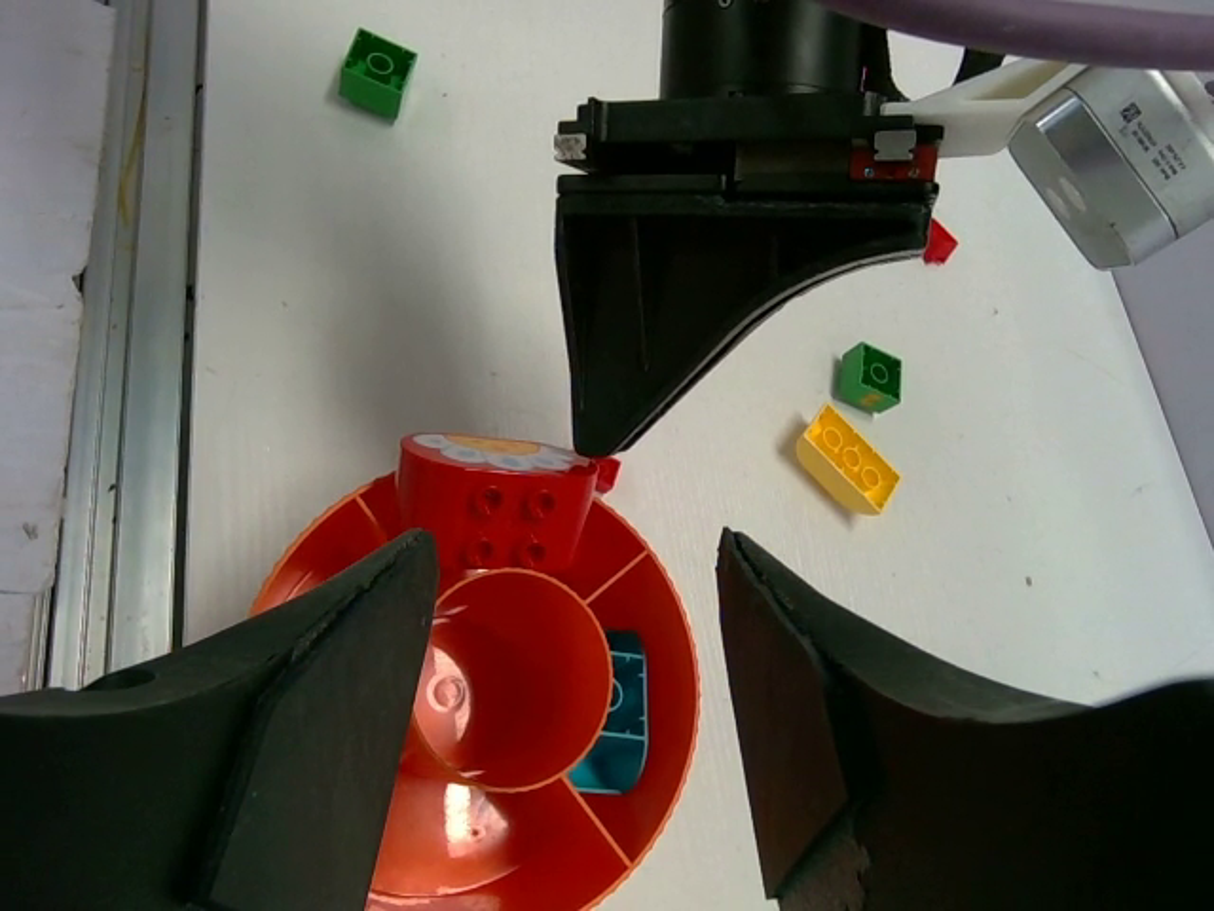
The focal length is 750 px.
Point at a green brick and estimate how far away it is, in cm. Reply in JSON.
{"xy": [376, 67], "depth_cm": 39.2}
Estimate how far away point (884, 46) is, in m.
0.198
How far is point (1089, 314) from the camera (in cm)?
61.2
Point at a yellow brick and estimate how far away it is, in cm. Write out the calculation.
Location: (841, 460)
Opposite edges: (808, 428), (884, 504)
Size in the image = sqrt((884 - 808)**2 + (504 - 428)**2) = 107 px
True size ~ 6.3 cm
Distance = focal length * true size / size in the image = 750 * 6.3 / 107 = 44.2 cm
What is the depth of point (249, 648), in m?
0.086
